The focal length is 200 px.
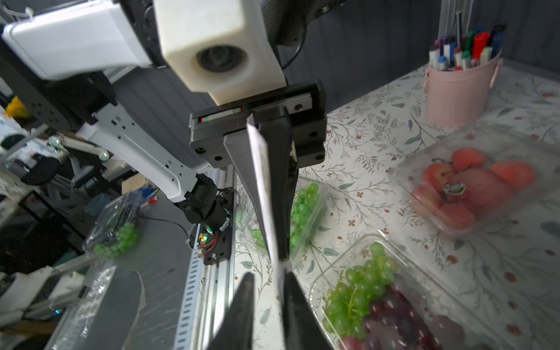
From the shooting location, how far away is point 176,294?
1.477ft

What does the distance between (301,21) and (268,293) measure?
38.1 cm

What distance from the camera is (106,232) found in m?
0.618

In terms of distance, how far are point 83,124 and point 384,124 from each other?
0.604 meters

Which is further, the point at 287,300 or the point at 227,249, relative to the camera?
the point at 227,249

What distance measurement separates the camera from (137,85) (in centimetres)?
58.3

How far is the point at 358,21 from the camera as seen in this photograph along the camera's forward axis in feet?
1.772

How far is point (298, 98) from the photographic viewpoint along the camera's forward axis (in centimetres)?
13.0

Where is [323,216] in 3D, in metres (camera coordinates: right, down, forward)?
(0.108, 0.086, 0.407)

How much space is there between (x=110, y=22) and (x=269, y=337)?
429mm

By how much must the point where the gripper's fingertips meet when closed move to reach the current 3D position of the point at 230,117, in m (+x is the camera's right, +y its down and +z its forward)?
(-0.028, -0.085, 0.037)

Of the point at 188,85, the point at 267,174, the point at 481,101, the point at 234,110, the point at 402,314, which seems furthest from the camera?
the point at 481,101

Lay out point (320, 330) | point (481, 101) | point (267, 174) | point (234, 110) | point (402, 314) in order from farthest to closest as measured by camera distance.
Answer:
point (481, 101) → point (402, 314) → point (234, 110) → point (267, 174) → point (320, 330)

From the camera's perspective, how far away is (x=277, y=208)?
0.110 meters

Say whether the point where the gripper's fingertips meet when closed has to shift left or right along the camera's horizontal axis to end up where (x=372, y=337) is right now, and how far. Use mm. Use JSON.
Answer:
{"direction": "right", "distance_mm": 112}

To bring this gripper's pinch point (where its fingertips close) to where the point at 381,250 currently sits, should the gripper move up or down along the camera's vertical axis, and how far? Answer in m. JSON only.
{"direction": "down", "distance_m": 0.052}

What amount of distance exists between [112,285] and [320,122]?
2.432 ft

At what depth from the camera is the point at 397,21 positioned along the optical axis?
549mm

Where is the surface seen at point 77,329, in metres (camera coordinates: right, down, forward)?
(-0.512, 0.389, 0.518)

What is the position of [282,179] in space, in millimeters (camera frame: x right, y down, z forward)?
(6, 4, 113)

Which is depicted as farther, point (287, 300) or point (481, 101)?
point (481, 101)

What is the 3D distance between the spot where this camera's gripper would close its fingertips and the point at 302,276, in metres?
0.291

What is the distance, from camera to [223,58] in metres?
0.082

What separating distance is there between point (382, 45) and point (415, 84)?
15.2 centimetres

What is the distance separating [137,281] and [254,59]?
0.658 meters

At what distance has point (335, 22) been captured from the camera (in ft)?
1.761

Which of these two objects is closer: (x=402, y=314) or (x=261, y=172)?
(x=261, y=172)
